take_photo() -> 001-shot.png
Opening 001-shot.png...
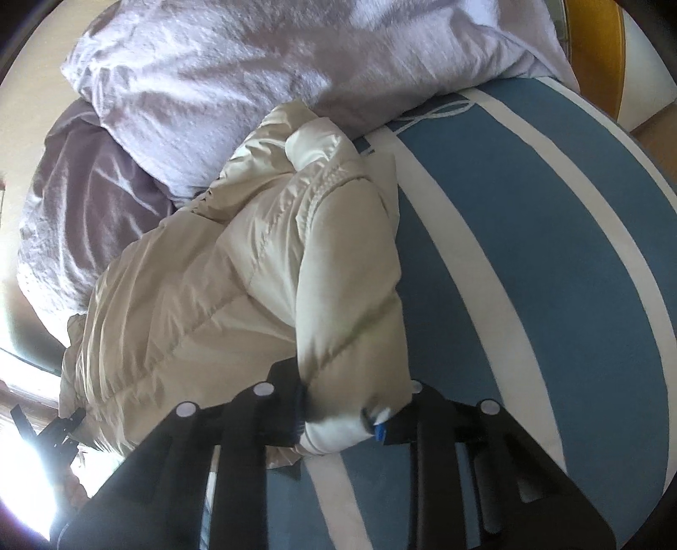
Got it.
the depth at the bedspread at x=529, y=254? 0.139 m
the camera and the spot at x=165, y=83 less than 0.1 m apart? No
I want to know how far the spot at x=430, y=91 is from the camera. 0.207 m
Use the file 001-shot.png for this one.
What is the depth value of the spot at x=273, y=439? 0.063 m
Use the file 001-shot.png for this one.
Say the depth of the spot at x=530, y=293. 0.132 m
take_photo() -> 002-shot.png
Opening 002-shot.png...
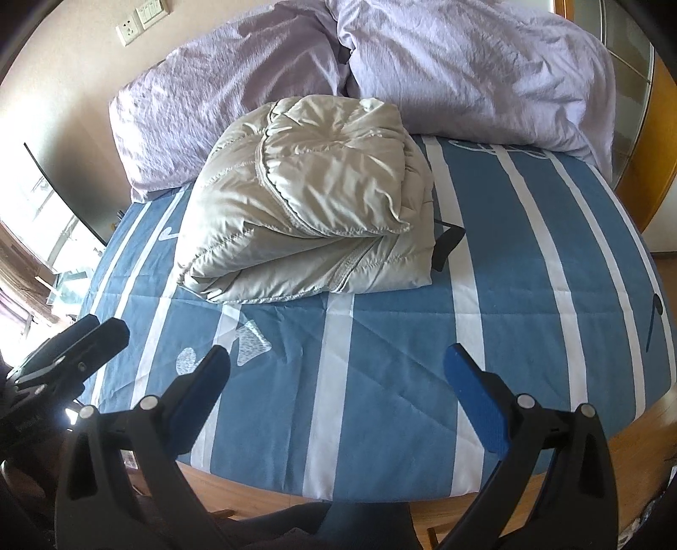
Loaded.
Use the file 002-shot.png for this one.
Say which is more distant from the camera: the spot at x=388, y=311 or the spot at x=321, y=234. The spot at x=388, y=311
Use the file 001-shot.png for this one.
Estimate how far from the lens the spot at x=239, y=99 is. 0.179 m
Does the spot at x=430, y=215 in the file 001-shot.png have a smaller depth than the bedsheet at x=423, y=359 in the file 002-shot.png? Yes
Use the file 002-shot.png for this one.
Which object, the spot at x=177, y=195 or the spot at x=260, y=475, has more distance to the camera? The spot at x=177, y=195
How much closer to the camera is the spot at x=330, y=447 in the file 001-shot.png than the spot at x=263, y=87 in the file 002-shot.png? 0.279 m
